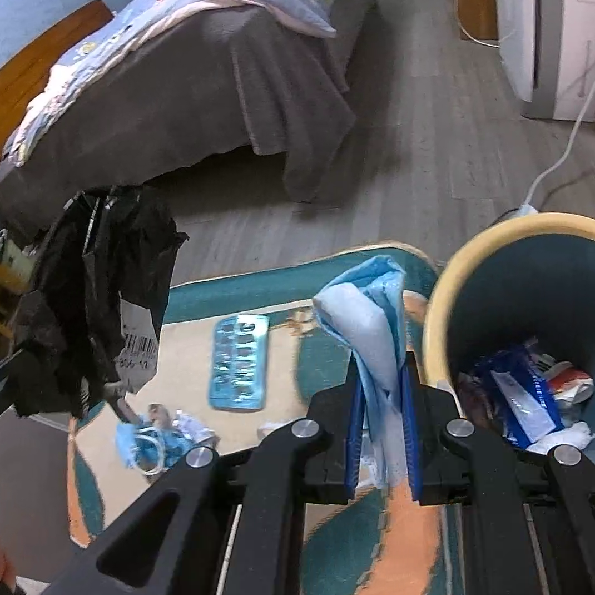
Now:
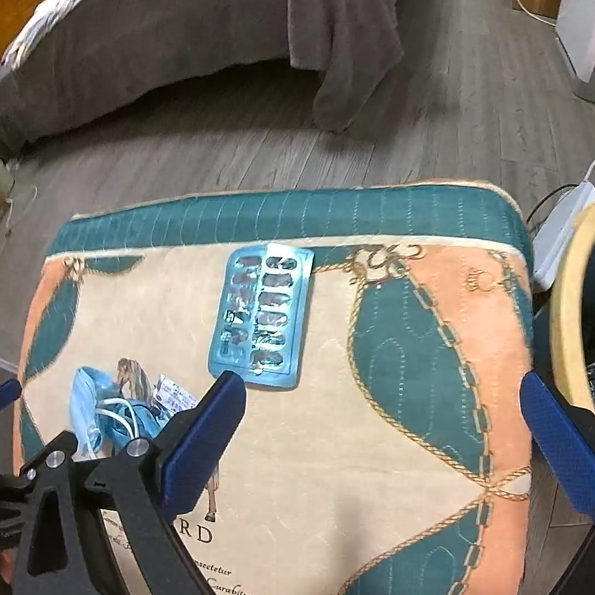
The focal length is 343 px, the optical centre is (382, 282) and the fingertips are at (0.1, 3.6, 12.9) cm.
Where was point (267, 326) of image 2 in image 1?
[243, 370]
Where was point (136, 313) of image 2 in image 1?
[158, 371]
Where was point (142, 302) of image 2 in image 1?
[161, 363]
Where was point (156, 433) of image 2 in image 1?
[175, 446]
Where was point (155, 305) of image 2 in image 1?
[171, 364]
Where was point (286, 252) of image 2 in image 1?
[249, 319]
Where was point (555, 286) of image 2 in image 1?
[427, 318]
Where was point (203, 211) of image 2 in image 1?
[197, 295]
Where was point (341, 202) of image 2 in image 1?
[284, 278]
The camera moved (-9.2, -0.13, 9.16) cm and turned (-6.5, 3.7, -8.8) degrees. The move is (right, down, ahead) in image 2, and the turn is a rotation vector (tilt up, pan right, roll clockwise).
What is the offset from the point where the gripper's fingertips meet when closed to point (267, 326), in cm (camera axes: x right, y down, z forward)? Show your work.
Same point in image 1: (243, 370)
Lens distortion: too large to triangulate
Estimated depth ≈ 21.8 cm
Right of the camera ≈ -7.6 cm
Down from the camera ≈ 3.0 cm
Offset = (right, down, depth) - fingertips = (-7.6, 3.0, 21.8) - (0.1, 3.6, 12.9) = (-7.7, -0.6, 8.9) cm
Between the fingers? no
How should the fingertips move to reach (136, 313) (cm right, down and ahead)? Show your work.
Same point in image 1: (158, 371)
Lens distortion: too large to triangulate
Estimated depth ≈ 23.8 cm
Right of the camera ≈ -21.1 cm
Down from the camera ≈ 2.7 cm
Offset = (right, down, depth) - fingertips = (-21.1, 2.7, 23.8) - (0.1, 3.6, 12.9) = (-21.2, -0.9, 10.9) cm
Between the fingers? no
